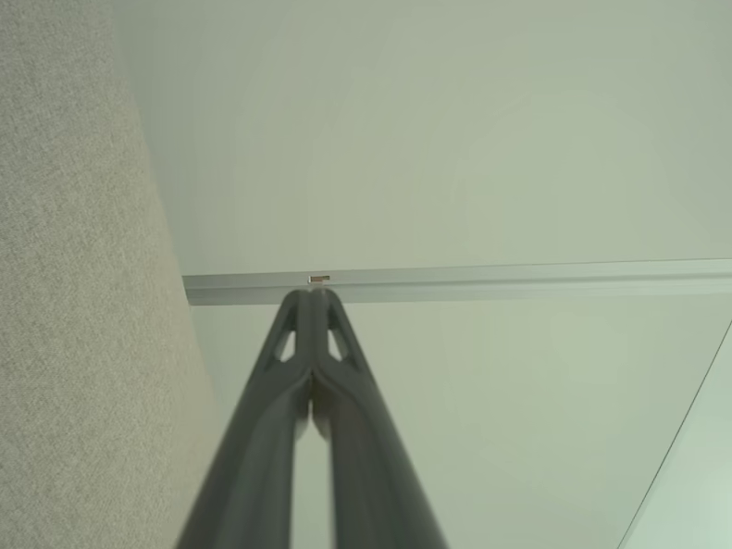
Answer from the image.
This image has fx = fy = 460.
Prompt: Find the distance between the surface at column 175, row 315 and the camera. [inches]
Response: 15.7 in

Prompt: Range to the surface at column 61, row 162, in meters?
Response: 0.227 m

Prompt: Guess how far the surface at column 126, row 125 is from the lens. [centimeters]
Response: 31.4 cm

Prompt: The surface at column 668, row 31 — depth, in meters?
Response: 0.601 m

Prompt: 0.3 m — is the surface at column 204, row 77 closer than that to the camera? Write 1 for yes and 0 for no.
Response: 0

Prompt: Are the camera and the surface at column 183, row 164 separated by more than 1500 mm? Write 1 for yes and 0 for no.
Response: 0

